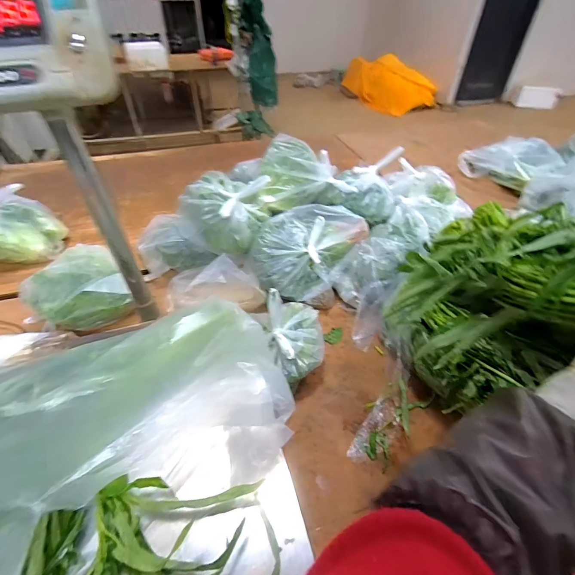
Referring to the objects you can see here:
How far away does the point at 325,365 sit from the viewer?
0.733 metres

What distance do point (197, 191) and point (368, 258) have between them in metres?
0.465

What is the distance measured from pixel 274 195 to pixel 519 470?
79.1cm

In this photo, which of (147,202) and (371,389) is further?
(147,202)

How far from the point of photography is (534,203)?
1.182m

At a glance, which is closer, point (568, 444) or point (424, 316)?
point (568, 444)

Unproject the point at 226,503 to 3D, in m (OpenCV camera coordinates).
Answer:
(-0.079, 0.279, 0.419)

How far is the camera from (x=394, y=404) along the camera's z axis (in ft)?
2.138

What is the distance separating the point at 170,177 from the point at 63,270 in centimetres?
70.3

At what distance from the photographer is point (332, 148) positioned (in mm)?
1647

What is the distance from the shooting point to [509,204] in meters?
1.260

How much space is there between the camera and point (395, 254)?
0.779 m

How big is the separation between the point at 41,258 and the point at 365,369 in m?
0.954

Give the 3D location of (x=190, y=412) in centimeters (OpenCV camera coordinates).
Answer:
(-11.0, 14.3, 37.0)

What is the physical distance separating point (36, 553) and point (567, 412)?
528mm

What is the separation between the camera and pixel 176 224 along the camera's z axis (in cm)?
85.7

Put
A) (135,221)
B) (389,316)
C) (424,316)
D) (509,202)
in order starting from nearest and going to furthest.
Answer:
(424,316) < (389,316) < (135,221) < (509,202)

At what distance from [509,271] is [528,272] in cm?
3.4

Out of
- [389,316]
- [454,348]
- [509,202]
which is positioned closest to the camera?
[454,348]

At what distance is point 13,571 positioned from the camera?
26.4 centimetres

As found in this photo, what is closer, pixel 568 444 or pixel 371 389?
pixel 568 444

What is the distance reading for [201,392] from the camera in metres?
0.377

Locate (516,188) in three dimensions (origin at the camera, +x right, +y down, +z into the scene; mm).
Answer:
(867, -377, 1232)
